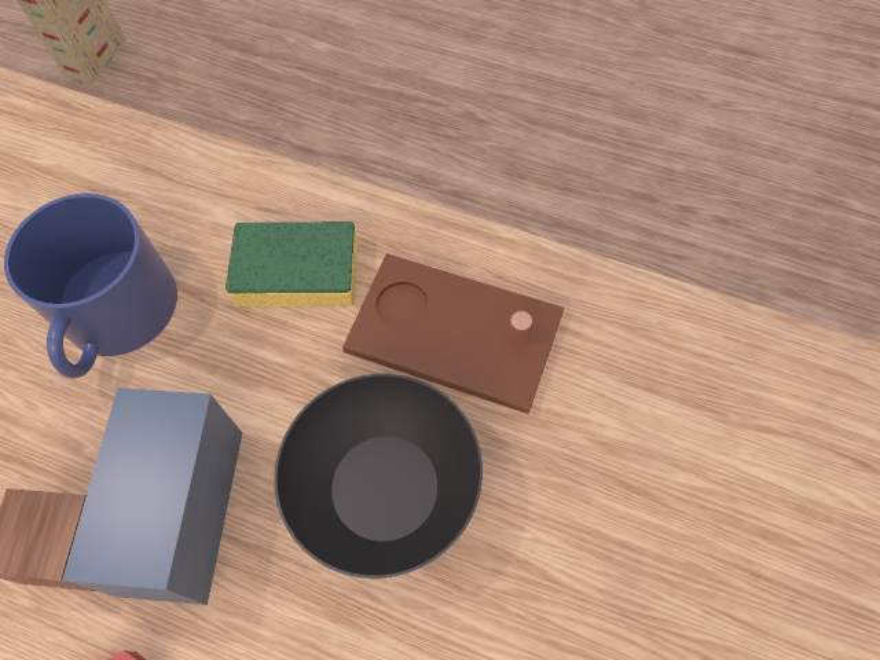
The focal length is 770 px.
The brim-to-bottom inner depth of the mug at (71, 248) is 7 cm.
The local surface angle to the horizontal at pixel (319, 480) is 48°.
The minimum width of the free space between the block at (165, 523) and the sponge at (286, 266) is 10 cm.
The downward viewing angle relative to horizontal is 64°.
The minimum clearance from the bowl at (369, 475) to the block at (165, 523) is 4 cm.
